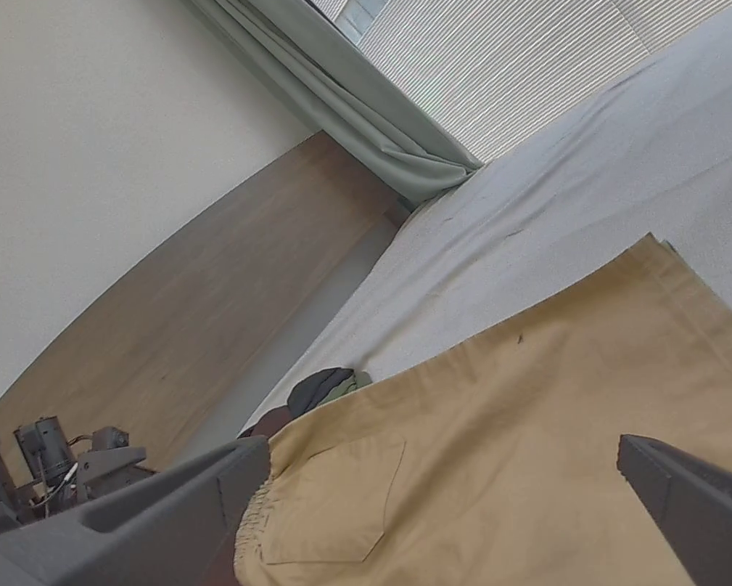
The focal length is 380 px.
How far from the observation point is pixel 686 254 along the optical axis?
0.707 feet

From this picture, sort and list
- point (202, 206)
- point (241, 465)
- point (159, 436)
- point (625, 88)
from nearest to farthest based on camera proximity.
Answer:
point (241, 465) → point (625, 88) → point (159, 436) → point (202, 206)

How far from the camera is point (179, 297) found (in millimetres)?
972

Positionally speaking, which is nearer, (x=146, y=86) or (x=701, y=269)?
(x=701, y=269)

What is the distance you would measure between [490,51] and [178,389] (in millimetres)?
1266

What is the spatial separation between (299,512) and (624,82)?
0.968m

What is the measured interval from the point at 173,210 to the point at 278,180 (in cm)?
34.5

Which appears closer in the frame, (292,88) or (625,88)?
(625,88)

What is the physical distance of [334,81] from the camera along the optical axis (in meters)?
1.145

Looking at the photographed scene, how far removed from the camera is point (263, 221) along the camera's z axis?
3.753 ft

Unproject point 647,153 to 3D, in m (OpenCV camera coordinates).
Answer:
(0.339, -0.167, 0.356)

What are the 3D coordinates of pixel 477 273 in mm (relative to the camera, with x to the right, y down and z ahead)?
(158, -27, 519)

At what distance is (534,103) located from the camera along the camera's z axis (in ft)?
3.220

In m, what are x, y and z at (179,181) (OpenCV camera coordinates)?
(-0.577, -0.324, 1.084)

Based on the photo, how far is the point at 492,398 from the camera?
273 millimetres

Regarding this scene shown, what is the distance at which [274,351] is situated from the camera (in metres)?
1.042

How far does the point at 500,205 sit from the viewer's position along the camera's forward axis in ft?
2.164

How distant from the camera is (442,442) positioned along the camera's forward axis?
0.275 meters

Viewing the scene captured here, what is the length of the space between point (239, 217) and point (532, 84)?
975 mm

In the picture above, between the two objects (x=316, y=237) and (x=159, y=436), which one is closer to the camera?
(x=159, y=436)

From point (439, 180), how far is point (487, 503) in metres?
1.102

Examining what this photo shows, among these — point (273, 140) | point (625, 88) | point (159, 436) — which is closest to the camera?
point (625, 88)

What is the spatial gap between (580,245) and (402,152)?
932 millimetres
